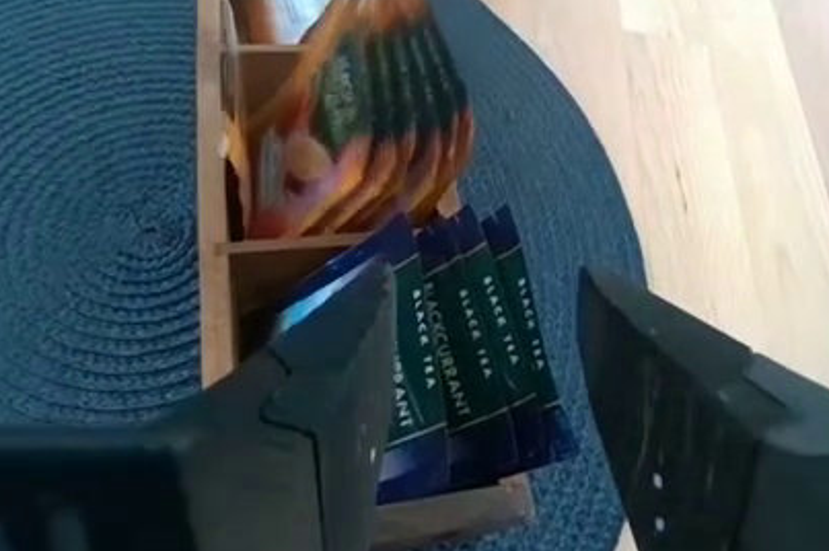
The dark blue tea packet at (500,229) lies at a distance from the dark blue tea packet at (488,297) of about 19 mm.
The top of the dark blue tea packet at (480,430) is 70 mm above the work surface.
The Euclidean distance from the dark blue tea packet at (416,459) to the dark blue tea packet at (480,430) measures 17 mm.
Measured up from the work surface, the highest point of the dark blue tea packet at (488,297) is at 74 mm.
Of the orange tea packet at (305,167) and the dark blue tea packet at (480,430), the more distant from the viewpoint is the orange tea packet.
